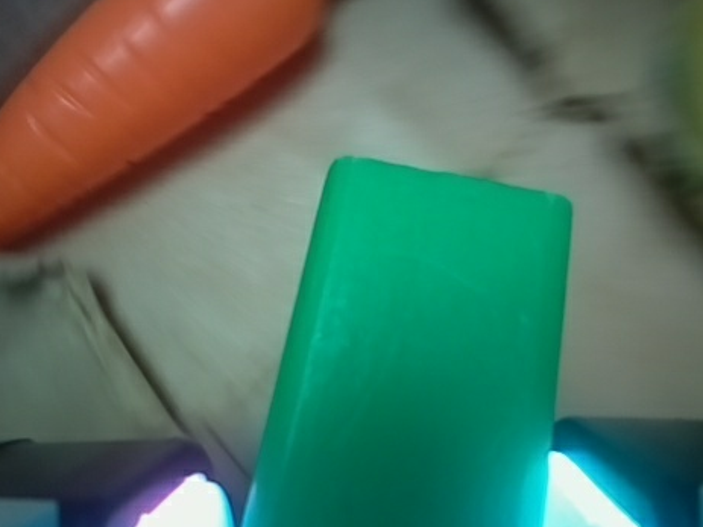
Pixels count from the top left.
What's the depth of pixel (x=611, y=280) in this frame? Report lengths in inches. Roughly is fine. roughly 4 inches
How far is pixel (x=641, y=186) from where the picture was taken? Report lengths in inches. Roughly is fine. roughly 4 inches
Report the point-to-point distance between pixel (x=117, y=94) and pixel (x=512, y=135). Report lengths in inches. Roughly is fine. roughly 3 inches
